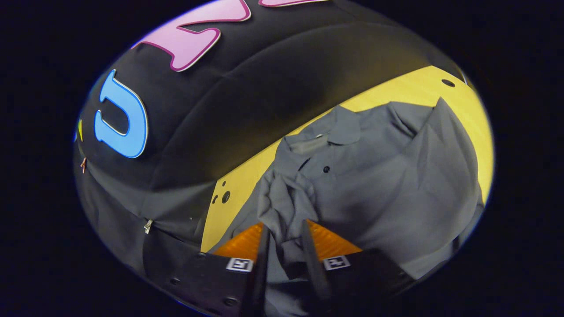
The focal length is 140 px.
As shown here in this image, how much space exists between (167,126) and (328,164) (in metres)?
0.390

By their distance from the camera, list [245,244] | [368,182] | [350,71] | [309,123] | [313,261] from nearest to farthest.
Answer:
[313,261] < [245,244] < [368,182] < [350,71] < [309,123]

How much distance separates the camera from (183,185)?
1.521 ft

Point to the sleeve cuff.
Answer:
[290,249]

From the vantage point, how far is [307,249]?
8.2cm

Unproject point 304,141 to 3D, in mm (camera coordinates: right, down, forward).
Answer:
(52, -59, 339)

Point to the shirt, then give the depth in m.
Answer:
(378, 185), 0.176 m

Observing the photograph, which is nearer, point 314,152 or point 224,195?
point 314,152

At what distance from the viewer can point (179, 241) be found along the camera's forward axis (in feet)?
1.862

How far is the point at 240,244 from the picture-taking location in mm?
88

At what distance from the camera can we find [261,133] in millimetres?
378

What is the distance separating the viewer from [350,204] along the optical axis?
7.55 inches

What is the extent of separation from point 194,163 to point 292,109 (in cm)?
35.9

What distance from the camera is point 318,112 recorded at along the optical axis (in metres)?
0.353

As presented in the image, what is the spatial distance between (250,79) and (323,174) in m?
0.254

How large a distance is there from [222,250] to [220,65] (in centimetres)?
29.5

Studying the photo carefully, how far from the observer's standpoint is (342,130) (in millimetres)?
283

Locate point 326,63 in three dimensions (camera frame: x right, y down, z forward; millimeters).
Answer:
(91, -231, 213)
